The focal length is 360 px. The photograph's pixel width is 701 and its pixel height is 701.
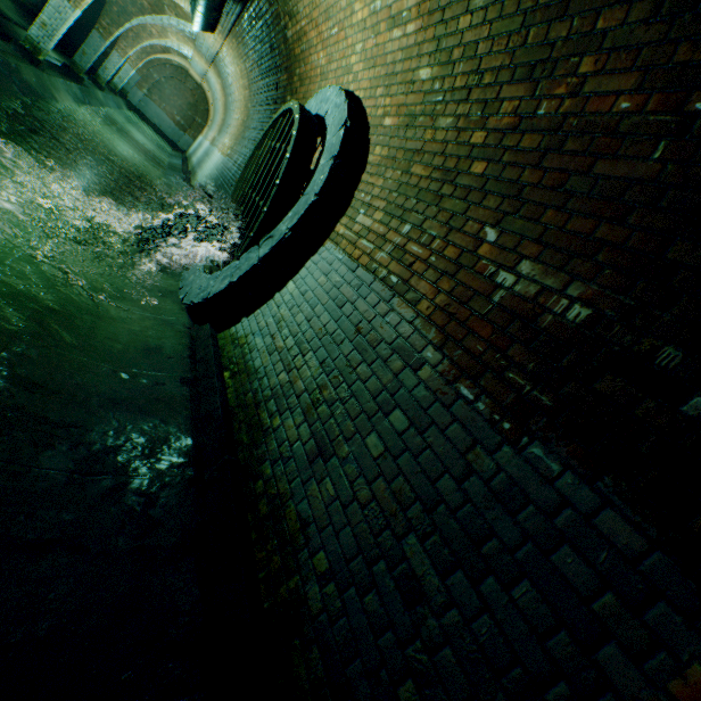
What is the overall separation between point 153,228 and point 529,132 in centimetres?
750

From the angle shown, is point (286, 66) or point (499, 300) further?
point (286, 66)

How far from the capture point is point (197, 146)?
22697 mm

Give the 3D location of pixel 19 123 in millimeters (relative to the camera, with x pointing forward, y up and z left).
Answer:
(6525, 4054, 5901)

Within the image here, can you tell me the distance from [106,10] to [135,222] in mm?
11931

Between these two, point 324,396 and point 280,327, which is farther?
point 280,327

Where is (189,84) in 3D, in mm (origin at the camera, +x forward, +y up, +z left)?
(25971, 18992, 11498)

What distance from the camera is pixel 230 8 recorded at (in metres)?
8.19

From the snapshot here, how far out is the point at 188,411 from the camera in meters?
3.13

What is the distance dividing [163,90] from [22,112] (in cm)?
2444

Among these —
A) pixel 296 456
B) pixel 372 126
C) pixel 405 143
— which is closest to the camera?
pixel 296 456

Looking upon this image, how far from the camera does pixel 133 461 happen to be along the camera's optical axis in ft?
8.30

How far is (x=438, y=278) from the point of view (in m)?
2.25

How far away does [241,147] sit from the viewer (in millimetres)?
10174

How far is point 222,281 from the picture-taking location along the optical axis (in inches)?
163

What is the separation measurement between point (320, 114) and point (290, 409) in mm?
3968

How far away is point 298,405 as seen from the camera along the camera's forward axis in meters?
2.56

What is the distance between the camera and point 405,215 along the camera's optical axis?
2.83 metres

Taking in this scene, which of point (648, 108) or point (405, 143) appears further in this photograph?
point (405, 143)

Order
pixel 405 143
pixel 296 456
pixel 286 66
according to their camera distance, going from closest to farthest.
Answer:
pixel 296 456 → pixel 405 143 → pixel 286 66

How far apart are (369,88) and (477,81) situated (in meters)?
1.91

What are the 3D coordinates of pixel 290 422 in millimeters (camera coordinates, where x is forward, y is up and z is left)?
(2517, -498, 410)

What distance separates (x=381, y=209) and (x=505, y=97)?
117cm
